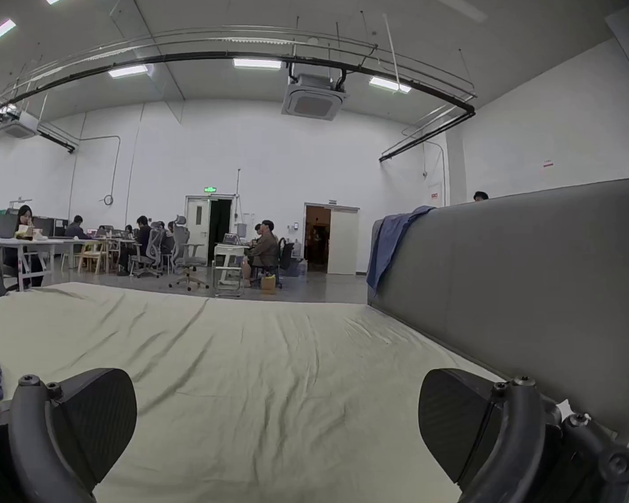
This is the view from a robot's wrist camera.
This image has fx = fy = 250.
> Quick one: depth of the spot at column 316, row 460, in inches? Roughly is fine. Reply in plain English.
From the lens, the spot at column 316, row 460 is about 12 inches away.
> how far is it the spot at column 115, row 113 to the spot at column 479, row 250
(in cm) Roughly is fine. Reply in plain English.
distance from the spot at column 115, row 113 to the spot at column 479, row 250 is roughly 979 centimeters
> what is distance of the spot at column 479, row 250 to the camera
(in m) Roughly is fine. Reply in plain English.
The spot at column 479, row 250 lies at roughly 0.69 meters from the camera.
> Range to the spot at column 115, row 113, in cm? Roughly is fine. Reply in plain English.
The range from the camera to the spot at column 115, row 113 is 575 centimeters.
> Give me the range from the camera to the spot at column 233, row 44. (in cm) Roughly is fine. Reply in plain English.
Looking through the camera, the spot at column 233, row 44 is about 399 centimeters away.
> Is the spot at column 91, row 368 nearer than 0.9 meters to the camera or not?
yes
